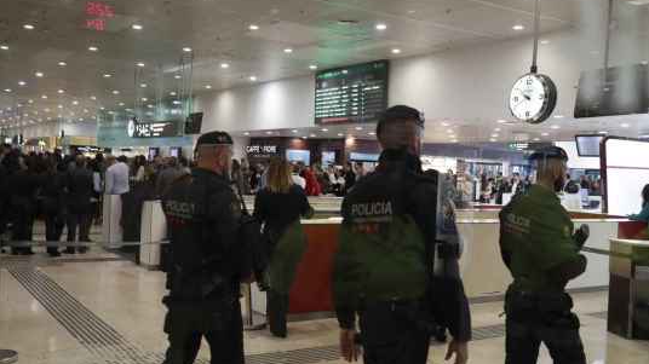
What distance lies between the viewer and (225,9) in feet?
34.6

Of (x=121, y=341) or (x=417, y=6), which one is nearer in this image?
(x=121, y=341)

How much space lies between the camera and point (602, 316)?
7105 millimetres

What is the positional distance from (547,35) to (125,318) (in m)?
8.52

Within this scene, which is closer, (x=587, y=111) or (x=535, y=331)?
(x=535, y=331)

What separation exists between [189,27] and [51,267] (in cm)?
525

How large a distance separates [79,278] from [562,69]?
8.20m

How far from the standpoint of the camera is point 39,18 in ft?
38.4

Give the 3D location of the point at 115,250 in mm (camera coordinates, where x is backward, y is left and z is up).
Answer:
(-10608, 3392, -1121)

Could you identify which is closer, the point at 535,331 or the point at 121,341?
the point at 535,331

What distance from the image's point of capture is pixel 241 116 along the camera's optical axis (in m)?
20.6

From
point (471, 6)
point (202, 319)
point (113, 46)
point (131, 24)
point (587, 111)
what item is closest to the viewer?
point (202, 319)

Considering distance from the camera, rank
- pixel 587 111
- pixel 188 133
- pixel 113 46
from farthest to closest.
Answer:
pixel 188 133
pixel 113 46
pixel 587 111

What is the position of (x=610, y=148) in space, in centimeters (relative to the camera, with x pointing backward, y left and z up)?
(-1140, -502, 59)

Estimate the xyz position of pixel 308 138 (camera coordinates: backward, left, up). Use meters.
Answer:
(-24.28, 0.61, 1.62)

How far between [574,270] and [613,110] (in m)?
5.65

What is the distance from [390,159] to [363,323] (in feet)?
1.93

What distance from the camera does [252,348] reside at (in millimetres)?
5214

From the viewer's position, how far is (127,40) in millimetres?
13499

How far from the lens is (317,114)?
1670 cm

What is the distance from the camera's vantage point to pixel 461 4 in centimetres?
965

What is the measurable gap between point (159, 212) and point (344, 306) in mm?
6688

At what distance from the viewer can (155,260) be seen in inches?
349
